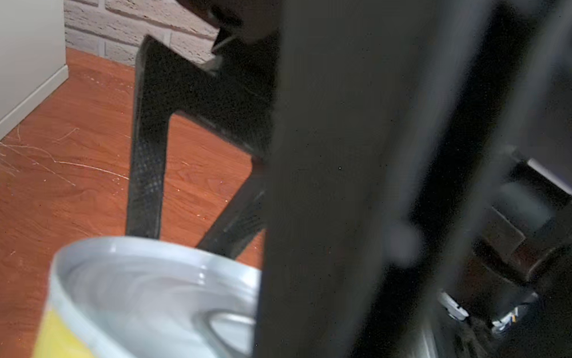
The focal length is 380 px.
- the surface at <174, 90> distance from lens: 4 in.
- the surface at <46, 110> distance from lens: 17 in.
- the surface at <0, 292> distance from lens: 11 in.
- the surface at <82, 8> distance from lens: 23 in.
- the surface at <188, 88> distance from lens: 4 in.
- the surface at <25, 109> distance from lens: 16 in.
